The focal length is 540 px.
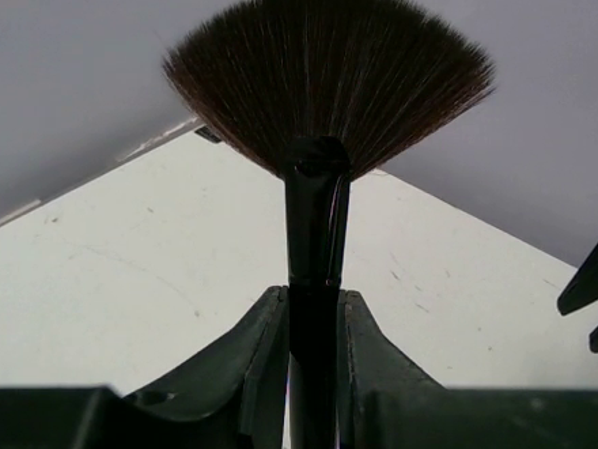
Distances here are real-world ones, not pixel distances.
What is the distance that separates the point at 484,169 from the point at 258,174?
0.28 meters

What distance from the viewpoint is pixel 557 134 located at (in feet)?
1.91

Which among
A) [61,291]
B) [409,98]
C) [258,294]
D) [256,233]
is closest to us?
[409,98]

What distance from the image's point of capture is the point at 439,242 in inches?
22.45

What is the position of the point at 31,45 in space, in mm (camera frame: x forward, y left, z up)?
(438, 211, 141)

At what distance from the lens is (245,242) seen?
1.659 ft

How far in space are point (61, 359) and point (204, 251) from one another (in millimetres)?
153

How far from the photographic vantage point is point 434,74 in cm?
12.8

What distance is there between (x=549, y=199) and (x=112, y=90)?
1.639 ft

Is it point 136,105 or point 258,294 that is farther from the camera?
point 136,105

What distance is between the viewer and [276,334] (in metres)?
0.11

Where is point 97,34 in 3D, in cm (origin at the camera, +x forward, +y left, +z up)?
(49.1, 17.9, 16.9)

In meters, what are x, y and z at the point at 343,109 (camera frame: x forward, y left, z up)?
(0.128, -0.011, 0.027)

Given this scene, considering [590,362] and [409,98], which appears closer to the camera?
[409,98]

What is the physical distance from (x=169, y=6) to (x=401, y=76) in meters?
0.49

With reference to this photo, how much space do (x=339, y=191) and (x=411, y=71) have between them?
0.03 metres

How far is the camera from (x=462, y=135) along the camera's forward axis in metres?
0.64

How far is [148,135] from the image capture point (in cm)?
61.7

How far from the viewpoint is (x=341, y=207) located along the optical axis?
13.1cm

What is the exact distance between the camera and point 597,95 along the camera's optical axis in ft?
1.80

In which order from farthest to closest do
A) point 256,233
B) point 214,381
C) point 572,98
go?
point 572,98 → point 256,233 → point 214,381

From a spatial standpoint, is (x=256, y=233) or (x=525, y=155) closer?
(x=256, y=233)

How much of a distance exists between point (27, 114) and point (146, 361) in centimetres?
23.7
